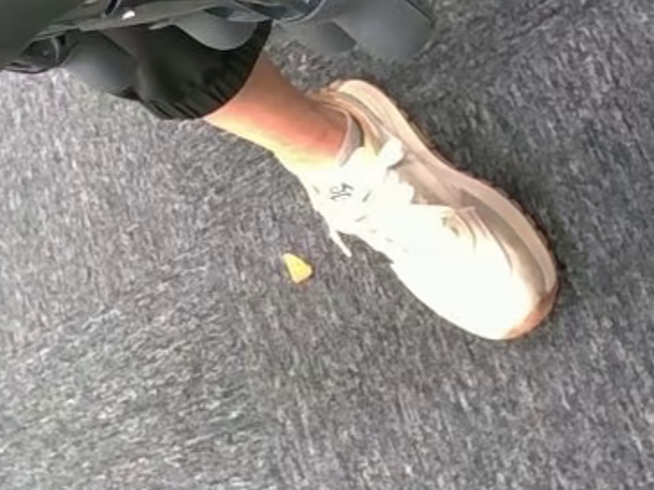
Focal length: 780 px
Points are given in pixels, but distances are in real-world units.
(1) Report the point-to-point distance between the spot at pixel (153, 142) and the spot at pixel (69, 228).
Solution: approx. 15.3 cm
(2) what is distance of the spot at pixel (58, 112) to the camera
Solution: approx. 82.7 cm
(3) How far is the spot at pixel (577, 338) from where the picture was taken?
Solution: approx. 52.6 cm
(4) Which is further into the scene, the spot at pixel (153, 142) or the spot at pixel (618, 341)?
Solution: the spot at pixel (153, 142)
